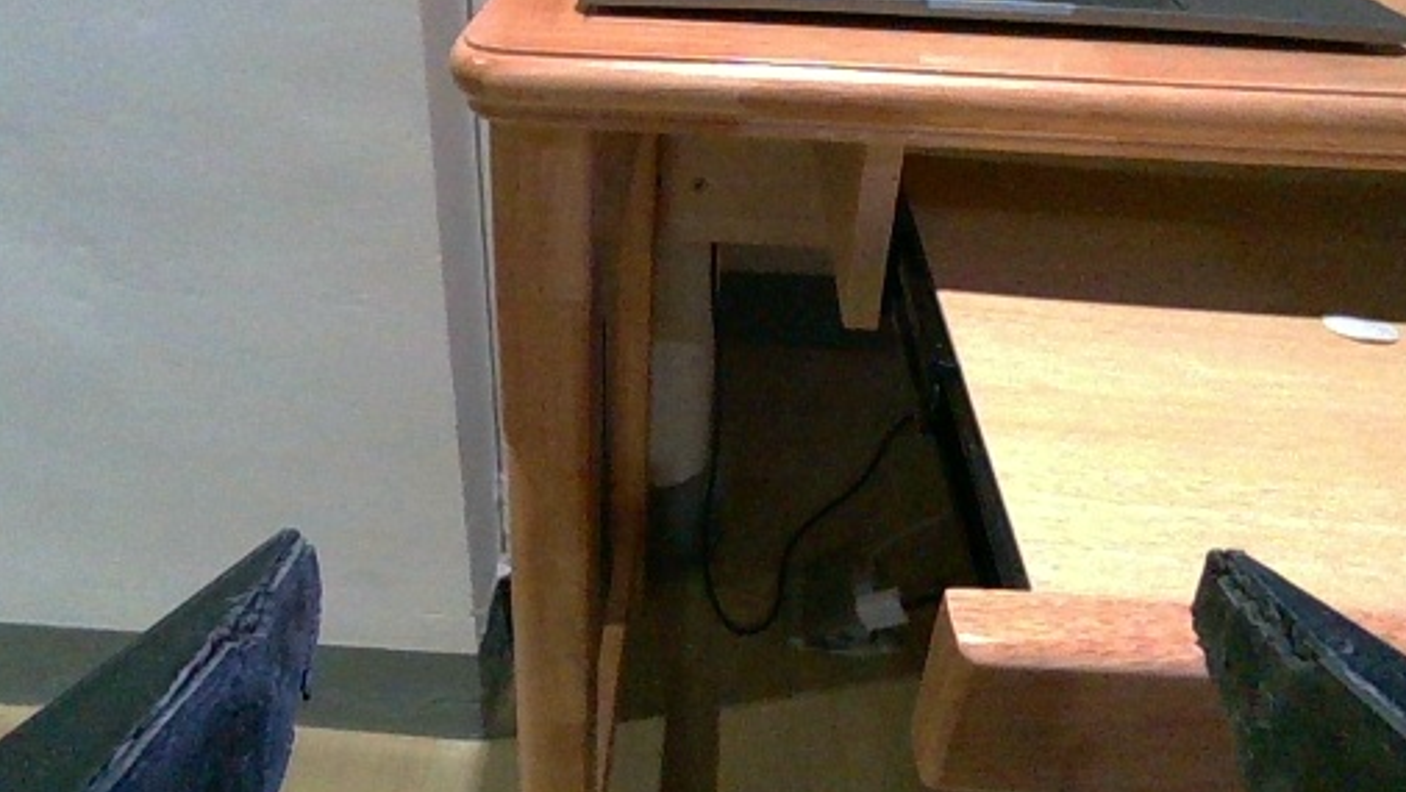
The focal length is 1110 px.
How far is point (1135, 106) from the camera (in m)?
0.356
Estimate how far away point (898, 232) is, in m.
0.438
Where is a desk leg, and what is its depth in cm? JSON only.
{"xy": [543, 168], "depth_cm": 39.3}
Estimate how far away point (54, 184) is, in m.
0.719
